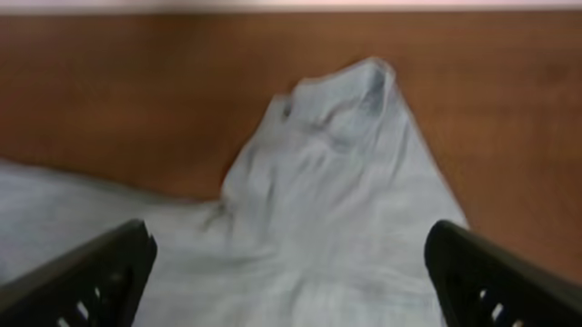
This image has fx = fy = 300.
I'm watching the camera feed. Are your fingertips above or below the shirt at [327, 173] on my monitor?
below
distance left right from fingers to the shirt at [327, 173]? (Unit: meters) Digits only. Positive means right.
0.034
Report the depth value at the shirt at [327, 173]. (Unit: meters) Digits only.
0.266
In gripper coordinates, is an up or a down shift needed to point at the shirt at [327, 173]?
down
